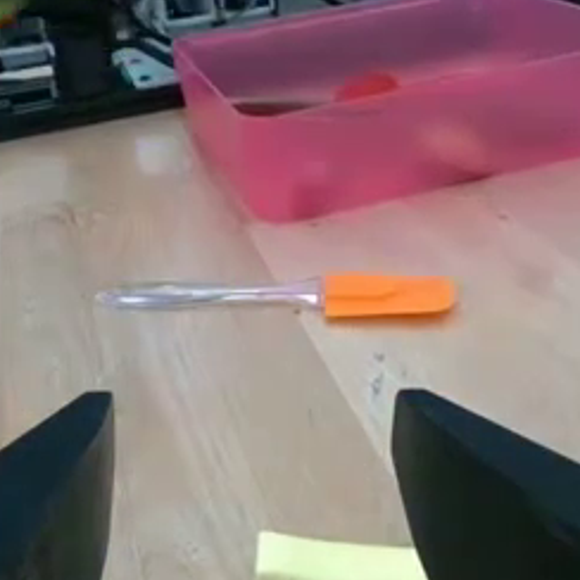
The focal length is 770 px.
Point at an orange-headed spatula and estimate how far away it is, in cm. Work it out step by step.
Location: (350, 295)
Endpoints: (98, 295), (455, 295)
Apparent size = 455 - 98 = 357 px
Real size ≈ 17.2 cm
Distance = focal length · real size / apparent size = 770 · 17.2 / 357 = 37.1 cm
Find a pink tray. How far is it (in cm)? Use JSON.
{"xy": [514, 67], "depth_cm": 41.4}
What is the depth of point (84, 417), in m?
0.09
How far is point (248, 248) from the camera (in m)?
0.41
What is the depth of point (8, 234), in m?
0.46
